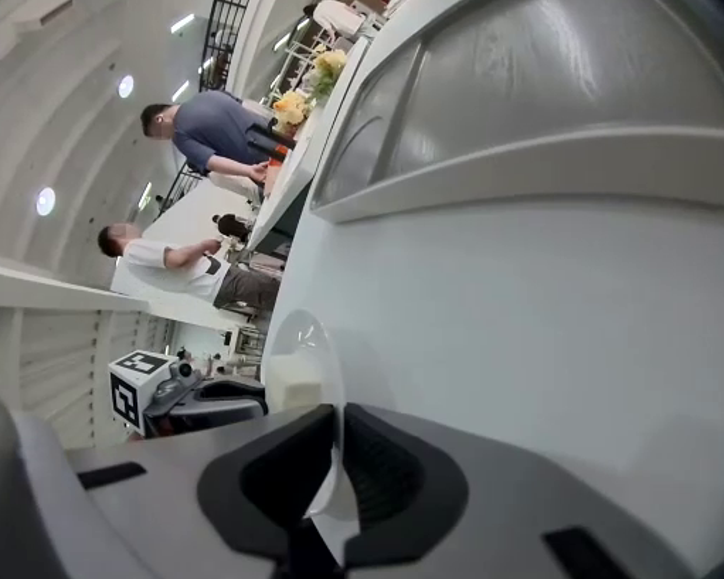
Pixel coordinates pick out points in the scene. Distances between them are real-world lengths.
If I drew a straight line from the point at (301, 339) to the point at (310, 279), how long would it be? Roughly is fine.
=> 12 centimeters.
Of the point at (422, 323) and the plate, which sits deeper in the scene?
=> The plate.
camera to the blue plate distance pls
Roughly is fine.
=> Not in the image.
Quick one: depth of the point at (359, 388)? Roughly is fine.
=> 14 centimeters.
